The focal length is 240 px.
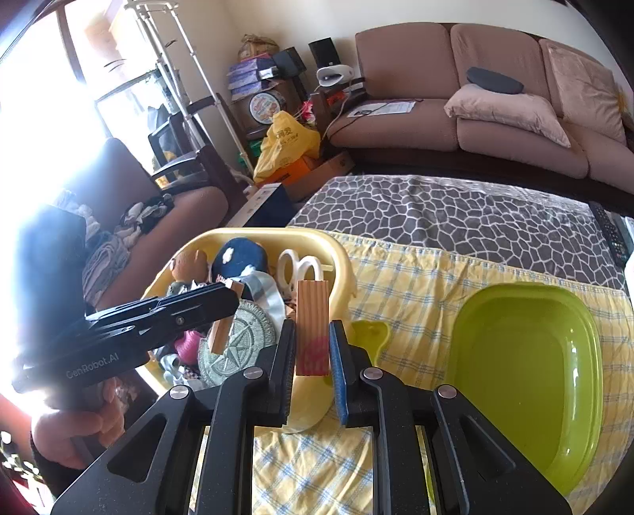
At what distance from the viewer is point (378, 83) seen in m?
1.16

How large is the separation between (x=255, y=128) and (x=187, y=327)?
5.821ft

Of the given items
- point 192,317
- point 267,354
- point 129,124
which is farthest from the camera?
point 129,124

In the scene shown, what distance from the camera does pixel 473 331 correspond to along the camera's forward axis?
24.0 centimetres

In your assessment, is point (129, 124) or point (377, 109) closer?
point (377, 109)

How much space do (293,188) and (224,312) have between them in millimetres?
1050

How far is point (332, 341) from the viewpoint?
0.355 ft

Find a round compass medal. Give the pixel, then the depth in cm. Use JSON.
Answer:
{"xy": [237, 340], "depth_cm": 18.3}

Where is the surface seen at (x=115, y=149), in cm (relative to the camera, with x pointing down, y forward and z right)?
(-60.4, 87.9, -103.9)

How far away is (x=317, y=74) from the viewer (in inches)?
39.44

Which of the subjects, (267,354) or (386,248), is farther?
(386,248)

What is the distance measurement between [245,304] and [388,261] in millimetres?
257

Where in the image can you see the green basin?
(570, 329)

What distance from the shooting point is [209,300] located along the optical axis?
137 mm

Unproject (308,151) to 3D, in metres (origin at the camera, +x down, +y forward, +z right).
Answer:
(-0.520, 1.049, -0.012)

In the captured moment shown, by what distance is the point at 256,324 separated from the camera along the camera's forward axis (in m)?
0.18

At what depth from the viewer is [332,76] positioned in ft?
3.29

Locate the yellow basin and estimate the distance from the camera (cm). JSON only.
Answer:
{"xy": [341, 252], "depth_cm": 20.8}

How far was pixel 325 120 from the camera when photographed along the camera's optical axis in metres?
1.04

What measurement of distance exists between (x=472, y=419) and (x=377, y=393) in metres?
0.03
